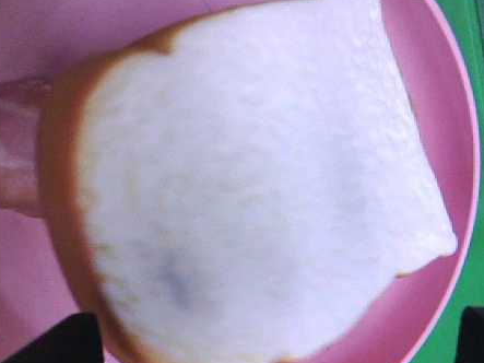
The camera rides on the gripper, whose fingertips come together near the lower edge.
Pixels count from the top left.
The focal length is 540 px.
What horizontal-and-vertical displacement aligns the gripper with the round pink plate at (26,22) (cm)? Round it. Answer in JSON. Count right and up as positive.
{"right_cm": -8, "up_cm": 7}
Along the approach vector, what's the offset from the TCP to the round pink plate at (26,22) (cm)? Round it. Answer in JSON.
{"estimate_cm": 8}
